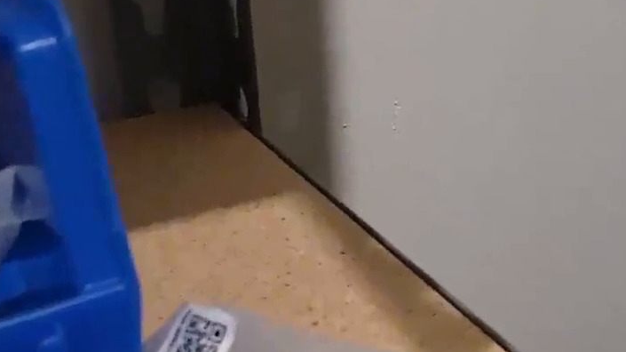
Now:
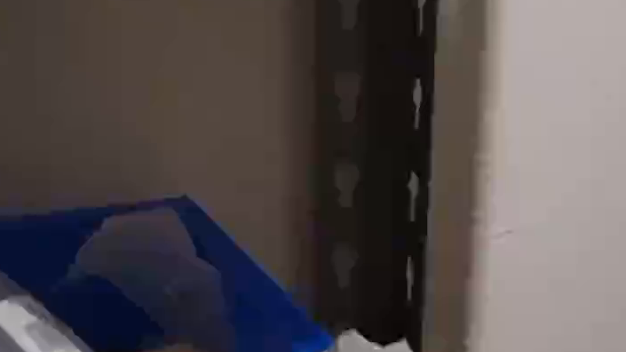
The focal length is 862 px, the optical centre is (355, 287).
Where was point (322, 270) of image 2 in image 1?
[121, 11]
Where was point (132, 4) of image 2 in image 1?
out of view
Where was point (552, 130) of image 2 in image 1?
out of view
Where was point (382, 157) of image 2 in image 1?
out of view
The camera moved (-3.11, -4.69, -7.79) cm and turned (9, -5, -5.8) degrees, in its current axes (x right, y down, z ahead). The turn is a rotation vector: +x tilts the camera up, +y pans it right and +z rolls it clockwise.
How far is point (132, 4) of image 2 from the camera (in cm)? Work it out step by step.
Match in image 1: out of view, so can't triangulate
Estimated depth ≈ 33.1 cm
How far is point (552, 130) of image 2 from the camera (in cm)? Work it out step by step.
Match in image 1: out of view, so can't triangulate
Estimated depth ≈ 41.7 cm
